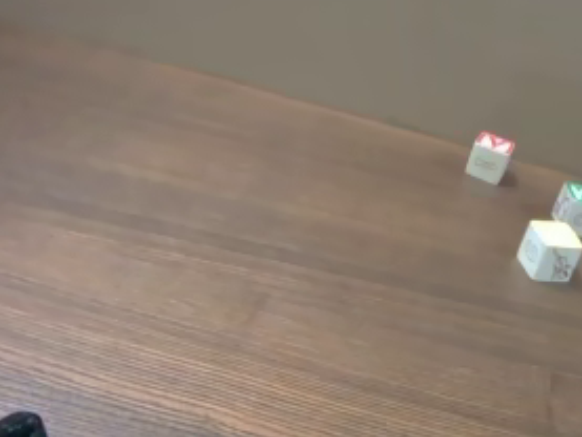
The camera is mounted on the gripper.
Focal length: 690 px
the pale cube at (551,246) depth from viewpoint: 454 mm
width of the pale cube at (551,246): 38 mm
